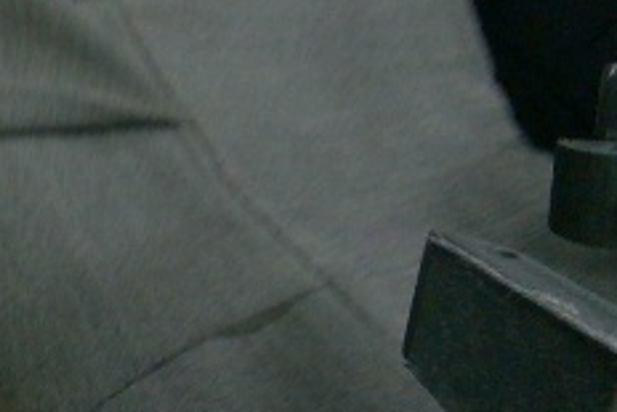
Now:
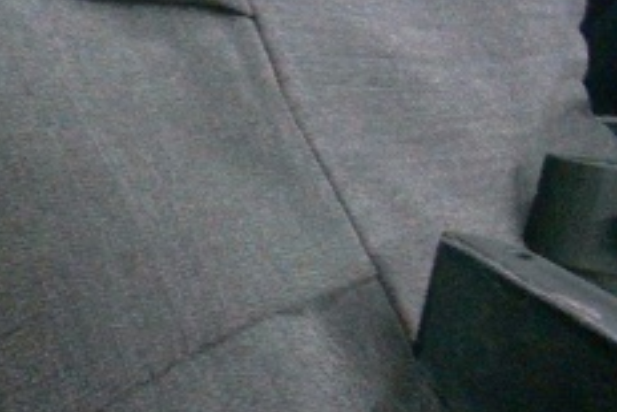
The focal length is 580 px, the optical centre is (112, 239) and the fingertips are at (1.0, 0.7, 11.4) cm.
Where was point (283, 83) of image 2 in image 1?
[220, 166]
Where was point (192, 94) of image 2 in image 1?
[150, 188]
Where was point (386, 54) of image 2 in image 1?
[306, 133]
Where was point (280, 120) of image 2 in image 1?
[220, 193]
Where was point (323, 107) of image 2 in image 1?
[255, 179]
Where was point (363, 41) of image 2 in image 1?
[284, 126]
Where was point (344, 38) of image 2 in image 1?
[267, 127]
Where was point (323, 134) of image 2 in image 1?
[257, 199]
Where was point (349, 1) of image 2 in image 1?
[268, 100]
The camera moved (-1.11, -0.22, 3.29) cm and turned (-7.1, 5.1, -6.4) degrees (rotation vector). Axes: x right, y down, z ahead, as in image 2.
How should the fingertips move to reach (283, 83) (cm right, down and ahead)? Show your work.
Same point in image 1: (220, 166)
Lens distortion: small
With the camera's turn undone = (220, 166) rotated by (7.1, -5.1, 6.4) degrees = (181, 103)
Disparity in x = 181 - 283 = -102 px
Pixels from centre = 181 - 112 = 69 px
Depth = (focal length · move right - pixels from centre · move ahead) / disparity = (580 · (-1.11) - 69 · 3.29) / (-102) = (-643.8 - 227.01) / (-102) = -870.81 / (-102) = 8.5 cm
Right of the camera = (x - centre x) · depth / focal length = (283 - 112) · 8.5 / 580 = 2.5 cm
Down from the camera = (y - centre y) · depth / focal length = (83 - 239) · 8.5 / 580 = -2.3 cm
From the fingertips = (right, down, depth) - fingertips = (2.5, -2.3, 8.5) - (1.0, 0.7, 11.4) = (1.5, -3.0, -2.9) cm
Would the fingertips close on that exact spot? no
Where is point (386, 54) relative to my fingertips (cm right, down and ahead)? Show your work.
Same point in image 1: (306, 133)
Lens distortion: small
With the camera's turn undone = (306, 133) rotated by (7.1, -5.1, 6.4) degrees = (269, 80)
Disparity in x = 269 - 386 = -117 px
Pixels from centre = 269 - 112 = 157 px
Depth = (focal length · move right - pixels from centre · move ahead) / disparity = (580 · (-1.11) - 157 · 3.29) / (-117) = (-643.8 - 516.53) / (-117) = -1160.33 / (-117) = 9.9 cm
Right of the camera = (x - centre x) · depth / focal length = (386 - 112) · 9.9 / 580 = 4.7 cm
Down from the camera = (y - centre y) · depth / focal length = (54 - 239) · 9.9 / 580 = -3.2 cm
From the fingertips = (right, down, depth) - fingertips = (4.7, -3.2, 9.9) - (1.0, 0.7, 11.4) = (3.7, -3.9, -1.5) cm
Would the fingertips close on that exact spot? no
